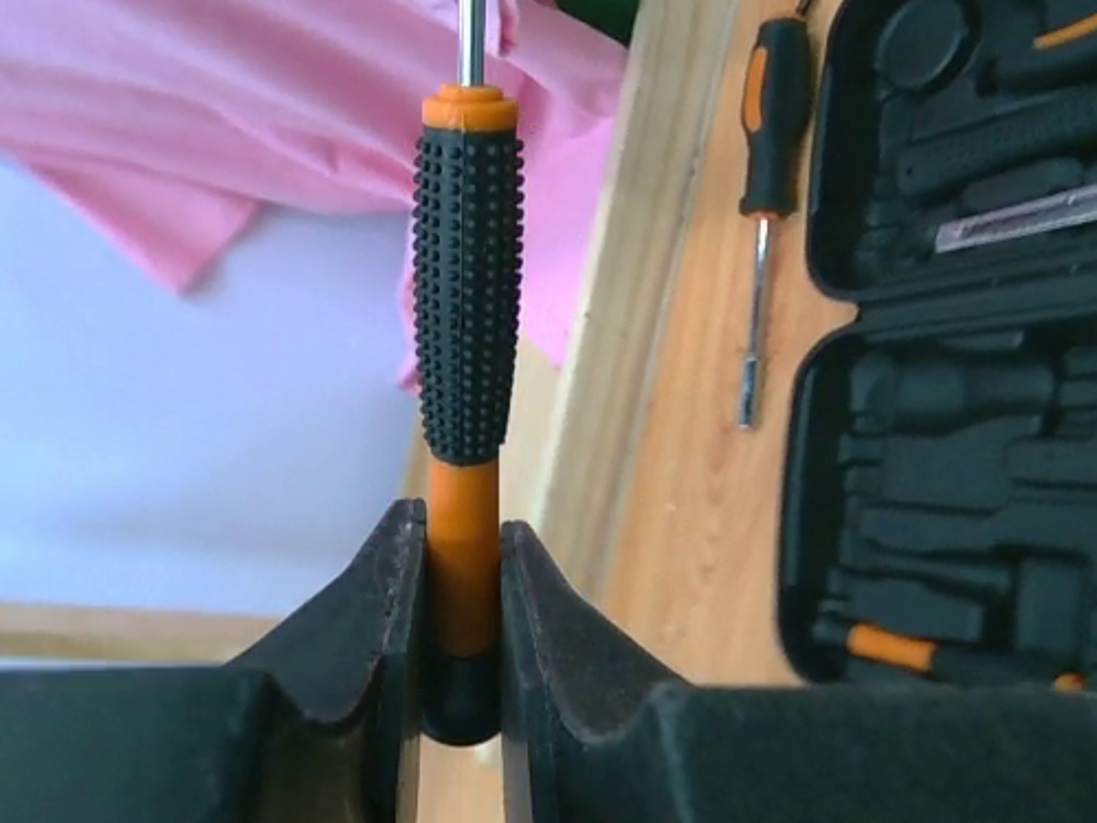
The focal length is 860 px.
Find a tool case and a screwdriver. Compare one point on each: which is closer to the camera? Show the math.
Tool case: pixel (972, 507), depth ≈ 28.7 cm
Screwdriver: pixel (469, 146), depth ≈ 9.3 cm
Compare the depths: 9.3 < 28.7
Closer: screwdriver
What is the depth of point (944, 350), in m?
0.31
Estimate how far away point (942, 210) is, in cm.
31.3
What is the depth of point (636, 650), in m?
0.09
